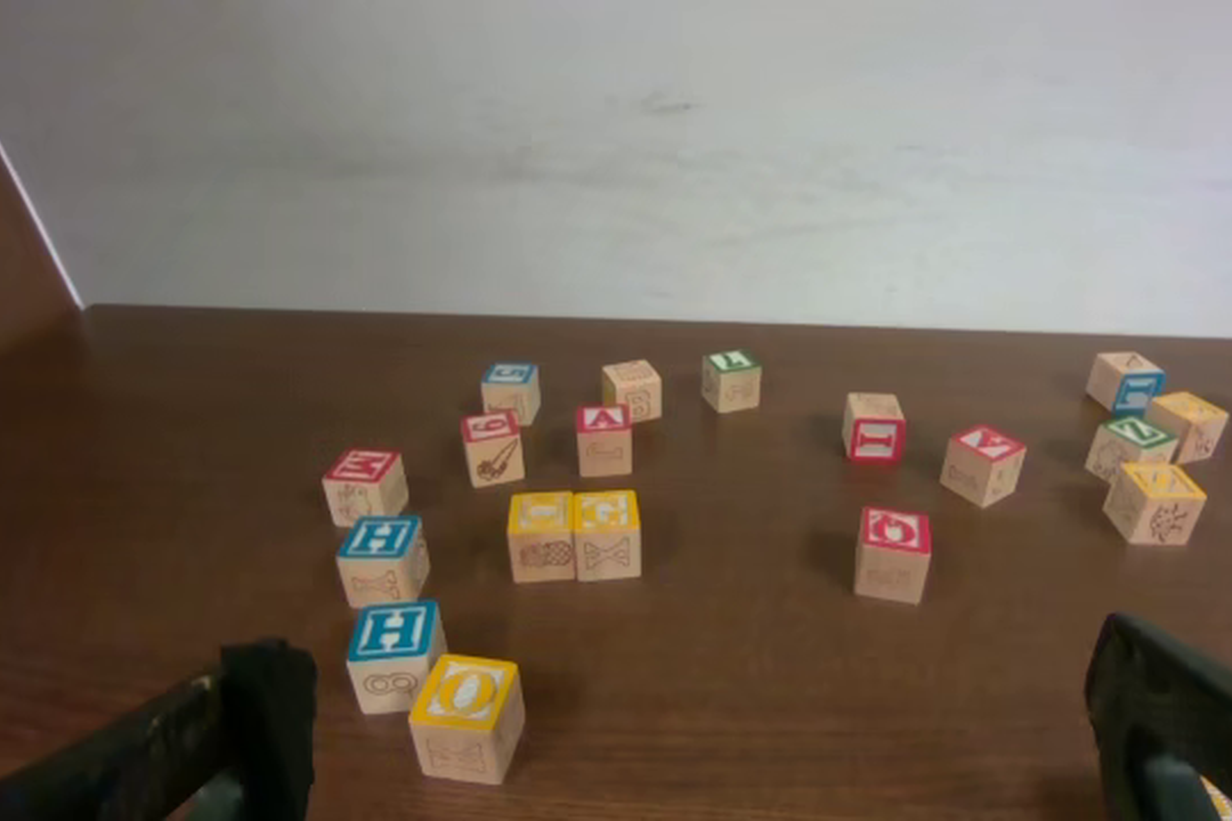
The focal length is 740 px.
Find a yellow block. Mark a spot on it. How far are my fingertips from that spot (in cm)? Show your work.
Where the fingertips would meet: pixel (670, 674), depth ≈ 9.5 cm
Yellow block: pixel (466, 685), depth ≈ 26.3 cm
Ahead = object depth - fingertip depth = 26.3 - 9.5 = 16.8 cm
Right of the fingertips ≈ -7.4 cm
Down from the fingertips ≈ 6.4 cm
Straight-line distance = sqrt(ahead^2 + right^2 + down^2) = sqrt(16.8^2 + (-7.4)^2 + 6.4^2) = 19.4 cm
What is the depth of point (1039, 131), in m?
0.556
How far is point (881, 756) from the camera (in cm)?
27.5
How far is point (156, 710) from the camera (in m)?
0.072
